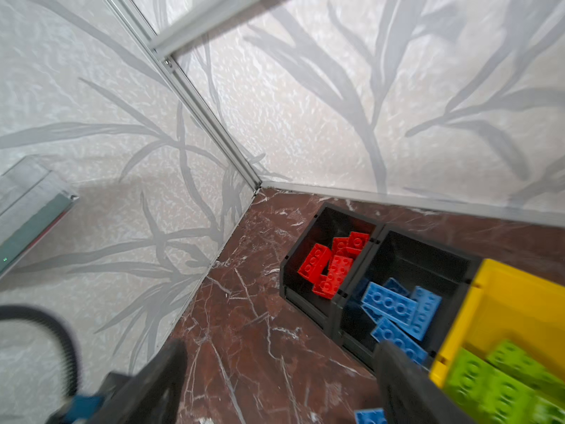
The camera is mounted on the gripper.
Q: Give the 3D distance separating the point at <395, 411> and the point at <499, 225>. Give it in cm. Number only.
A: 41.3
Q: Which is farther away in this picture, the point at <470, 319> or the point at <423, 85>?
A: point at <423, 85>
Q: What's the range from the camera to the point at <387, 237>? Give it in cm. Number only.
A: 36.4
